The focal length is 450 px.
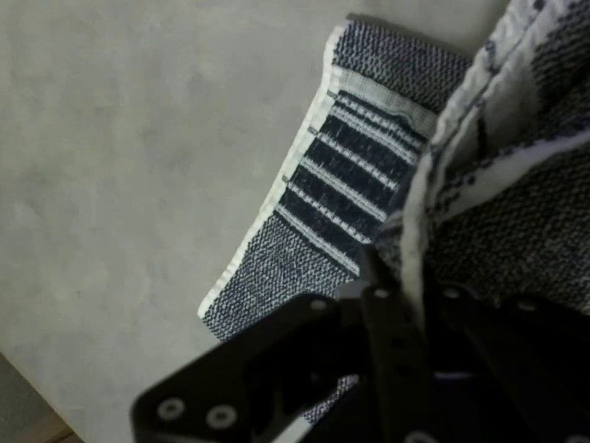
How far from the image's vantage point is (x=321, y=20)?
0.950ft

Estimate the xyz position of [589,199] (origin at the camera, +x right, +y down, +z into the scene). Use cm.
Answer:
(10.0, -0.7, 14.9)

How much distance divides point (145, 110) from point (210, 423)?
340 mm

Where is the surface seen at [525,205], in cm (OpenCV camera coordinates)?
(8.0, -0.5, 15.4)

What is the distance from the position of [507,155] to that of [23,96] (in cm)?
47.7

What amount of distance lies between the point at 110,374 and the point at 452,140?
0.424 m

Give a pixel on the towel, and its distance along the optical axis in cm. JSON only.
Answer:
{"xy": [563, 265], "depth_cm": 15.3}

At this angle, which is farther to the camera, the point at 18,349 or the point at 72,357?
the point at 18,349

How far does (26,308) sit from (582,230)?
54.7 centimetres

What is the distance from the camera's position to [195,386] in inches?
3.57

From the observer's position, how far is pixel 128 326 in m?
0.428

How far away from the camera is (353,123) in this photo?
0.856 feet

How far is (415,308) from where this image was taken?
13.1cm

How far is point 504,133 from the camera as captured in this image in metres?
0.151

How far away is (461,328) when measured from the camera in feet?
0.343

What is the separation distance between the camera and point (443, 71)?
23.3cm

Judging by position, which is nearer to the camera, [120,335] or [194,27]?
[194,27]

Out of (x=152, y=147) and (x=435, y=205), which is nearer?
(x=435, y=205)
